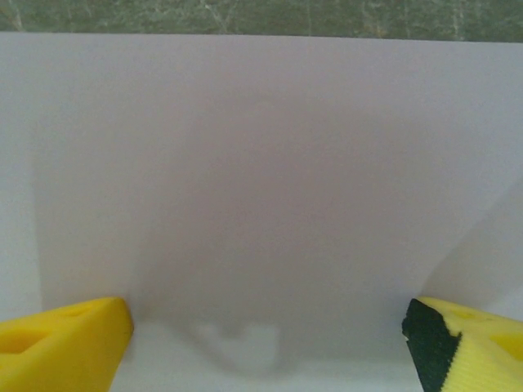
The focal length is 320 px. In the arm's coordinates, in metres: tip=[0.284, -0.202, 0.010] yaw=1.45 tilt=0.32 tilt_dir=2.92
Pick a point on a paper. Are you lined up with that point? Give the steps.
Paper: at (283, 184)
Going straight down, the gripper lands at: (261, 315)
Offset right in the picture ≈ 0.006 m
Offset up in the picture ≈ 0.038 m
Picture right, in the arm's axes = (cos(yaw), sin(yaw)) = (cos(1.45), sin(1.45)) = (0.121, 0.993)
Picture up, in the arm's axes = (-sin(yaw), cos(yaw)) = (-0.993, 0.121)
Move = offset right × picture right + offset up × picture up = 0.006 × (0.121, 0.993) + 0.038 × (-0.993, 0.121) = (-0.037, 0.011) m
Target = tip + move = (0.284, -0.202) + (-0.037, 0.011) = (0.247, -0.191) m
Distance to move = √((-0.037)² + 0.011²) = 0.039 m
Lined up (within 0.02 m)? 0.039 ≥ 0.02, so no
